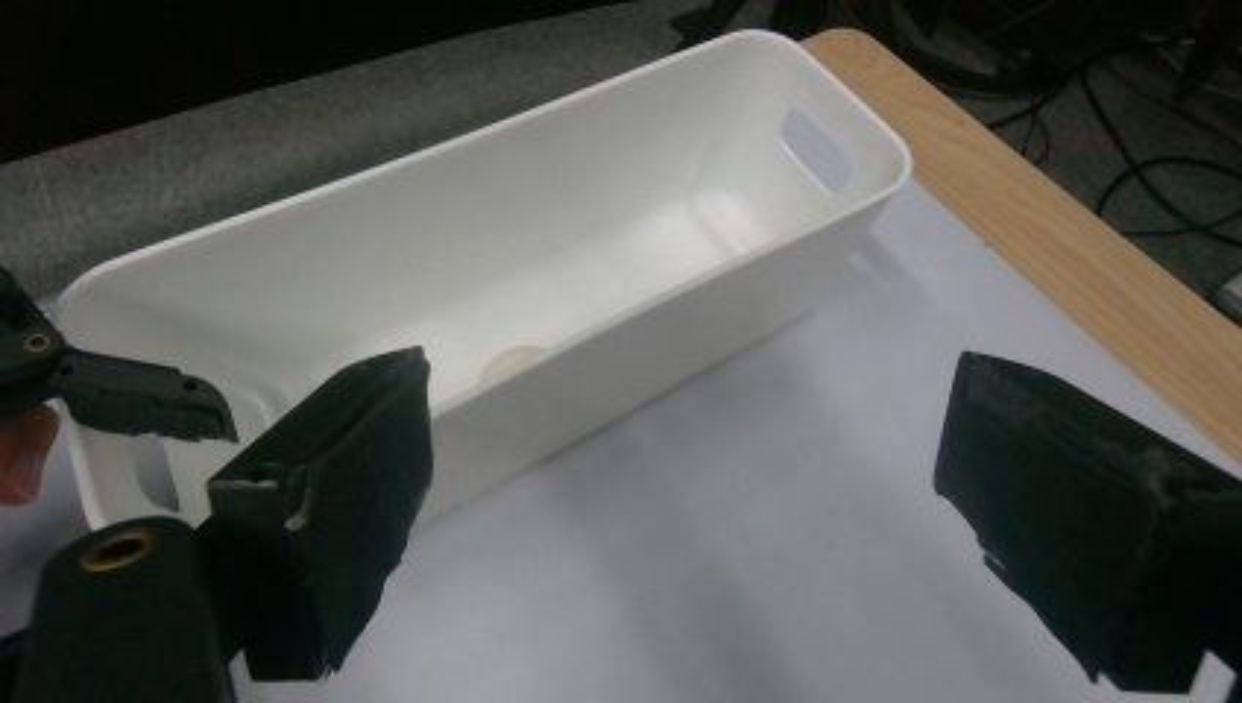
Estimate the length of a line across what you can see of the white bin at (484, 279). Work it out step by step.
Physical size ≈ 12.2 cm
Opposite edges: (447, 140), (560, 448)
Size in the image = √((560 - 447)² + (448 - 140)²) = 328 px
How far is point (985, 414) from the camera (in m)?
0.081
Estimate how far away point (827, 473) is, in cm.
27.3
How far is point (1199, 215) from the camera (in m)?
1.218
